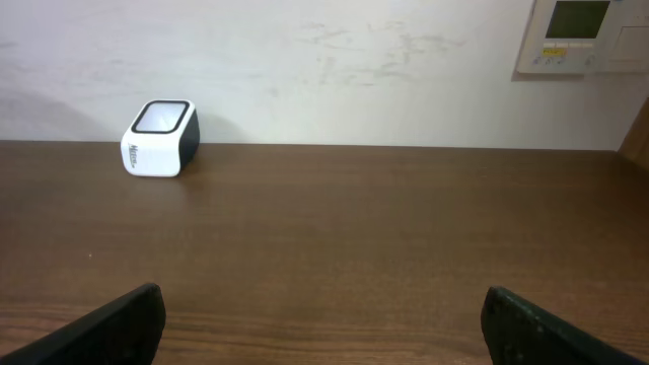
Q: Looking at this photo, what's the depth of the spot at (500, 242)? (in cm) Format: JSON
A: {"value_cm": 38.7}
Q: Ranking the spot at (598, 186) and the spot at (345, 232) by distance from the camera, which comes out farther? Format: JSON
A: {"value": "spot at (598, 186)"}
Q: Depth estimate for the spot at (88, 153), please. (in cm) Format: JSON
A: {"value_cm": 58.6}
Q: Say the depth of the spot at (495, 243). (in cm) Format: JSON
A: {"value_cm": 38.5}
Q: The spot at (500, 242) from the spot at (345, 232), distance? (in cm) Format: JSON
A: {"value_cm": 18.3}
